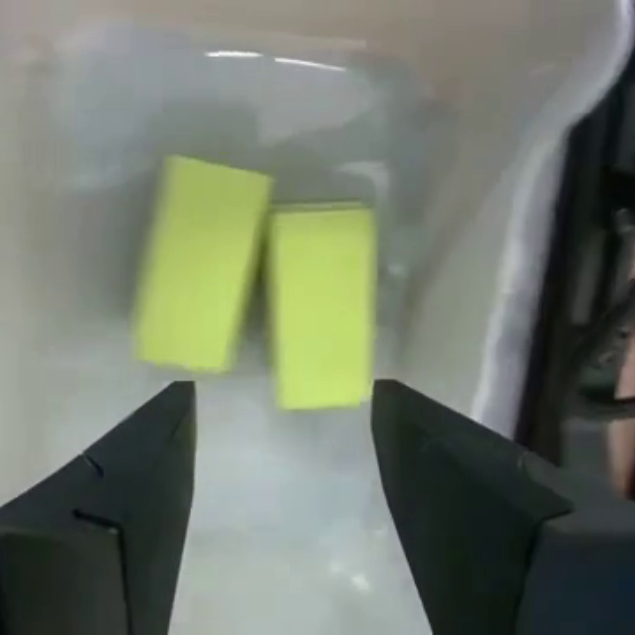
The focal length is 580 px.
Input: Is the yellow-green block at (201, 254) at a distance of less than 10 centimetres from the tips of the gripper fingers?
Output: yes
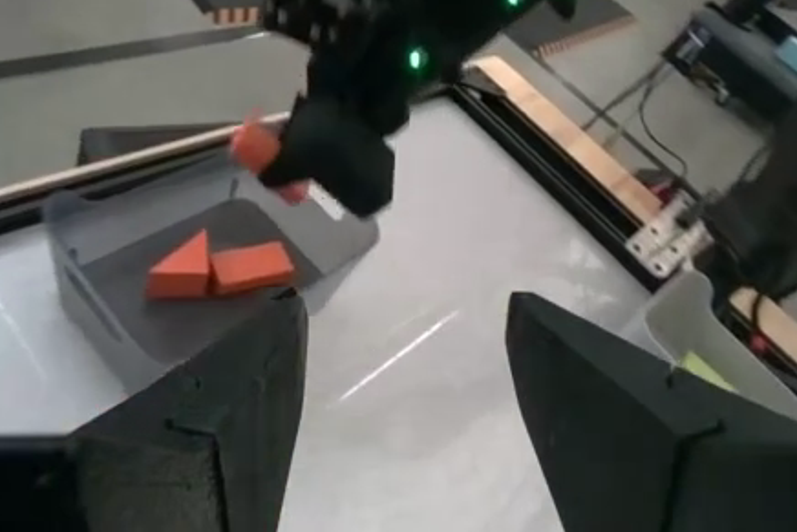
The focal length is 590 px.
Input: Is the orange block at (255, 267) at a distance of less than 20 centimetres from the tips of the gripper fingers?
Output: no
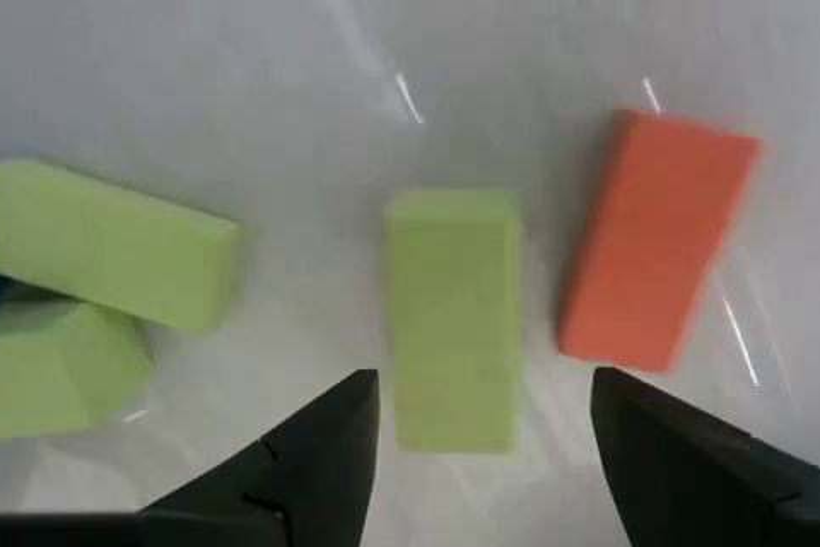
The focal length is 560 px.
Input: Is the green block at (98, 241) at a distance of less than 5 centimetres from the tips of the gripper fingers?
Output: no
